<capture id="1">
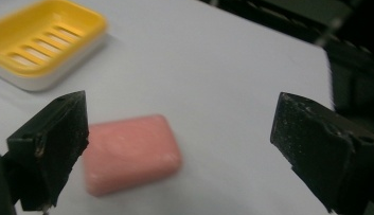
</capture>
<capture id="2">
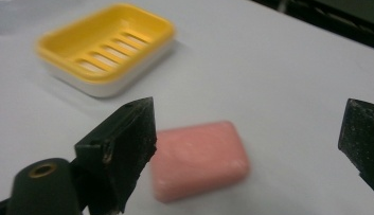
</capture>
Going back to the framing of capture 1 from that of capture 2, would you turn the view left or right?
right
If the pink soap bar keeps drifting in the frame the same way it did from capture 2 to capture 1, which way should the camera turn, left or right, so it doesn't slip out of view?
left
